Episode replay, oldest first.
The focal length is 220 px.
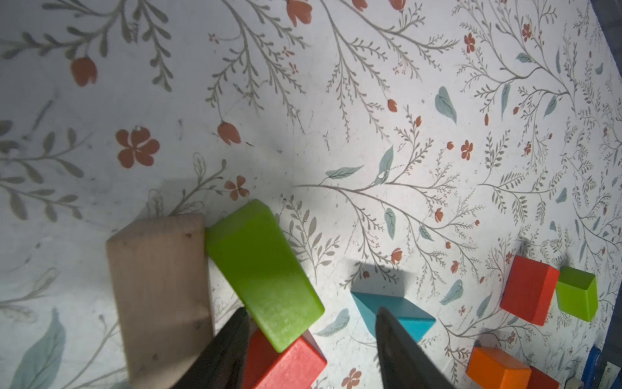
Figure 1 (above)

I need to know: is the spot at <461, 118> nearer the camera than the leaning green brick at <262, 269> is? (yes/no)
no
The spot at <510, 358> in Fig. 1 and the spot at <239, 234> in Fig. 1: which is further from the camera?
the spot at <510, 358> in Fig. 1
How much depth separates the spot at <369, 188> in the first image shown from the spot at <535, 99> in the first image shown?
approximately 80mm
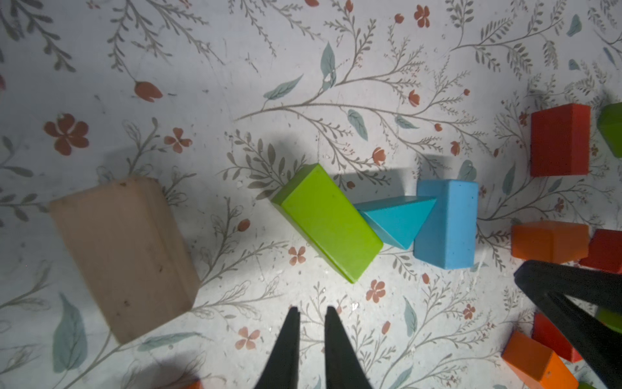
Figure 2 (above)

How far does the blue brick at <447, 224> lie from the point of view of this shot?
approximately 143mm
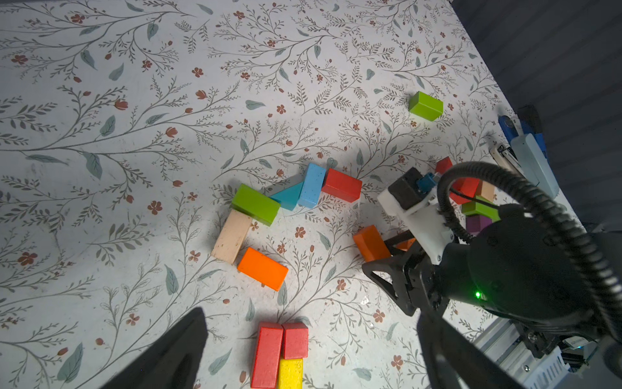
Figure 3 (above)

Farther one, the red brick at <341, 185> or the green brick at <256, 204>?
the red brick
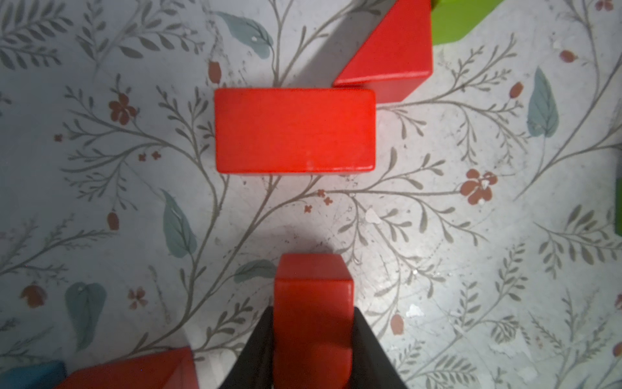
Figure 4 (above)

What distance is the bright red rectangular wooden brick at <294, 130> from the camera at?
approximately 79mm
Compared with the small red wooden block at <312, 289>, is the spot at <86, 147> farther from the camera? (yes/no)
yes
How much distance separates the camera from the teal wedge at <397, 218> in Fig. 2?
approximately 129mm
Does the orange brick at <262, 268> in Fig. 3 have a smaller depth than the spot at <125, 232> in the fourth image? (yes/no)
no
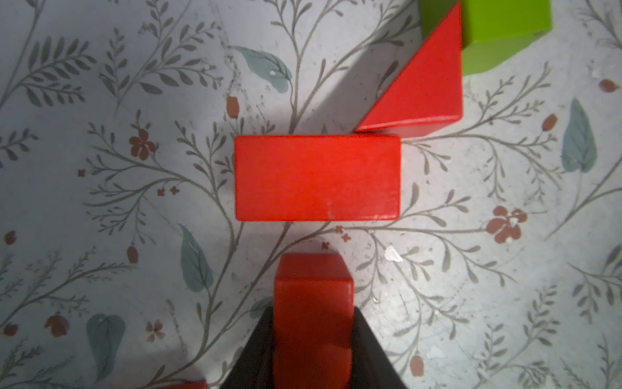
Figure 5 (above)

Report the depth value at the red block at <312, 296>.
approximately 79mm
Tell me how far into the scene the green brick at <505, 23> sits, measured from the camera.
approximately 75mm
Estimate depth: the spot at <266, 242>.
approximately 106mm
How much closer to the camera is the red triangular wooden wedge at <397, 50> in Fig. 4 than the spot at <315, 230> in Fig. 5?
25mm
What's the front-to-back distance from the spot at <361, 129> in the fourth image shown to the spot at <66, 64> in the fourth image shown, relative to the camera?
approximately 21mm
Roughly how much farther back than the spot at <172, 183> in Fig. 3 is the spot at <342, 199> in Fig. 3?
approximately 65mm
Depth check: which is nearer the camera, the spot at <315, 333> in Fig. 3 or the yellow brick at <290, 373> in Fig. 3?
the yellow brick at <290, 373> in Fig. 3
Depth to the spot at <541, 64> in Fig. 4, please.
approximately 110mm
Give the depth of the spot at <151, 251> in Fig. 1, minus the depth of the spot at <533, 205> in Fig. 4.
-37mm
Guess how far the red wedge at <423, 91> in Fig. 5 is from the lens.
approximately 77mm
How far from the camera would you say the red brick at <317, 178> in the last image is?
approximately 76mm
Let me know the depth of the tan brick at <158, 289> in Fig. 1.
approximately 78mm
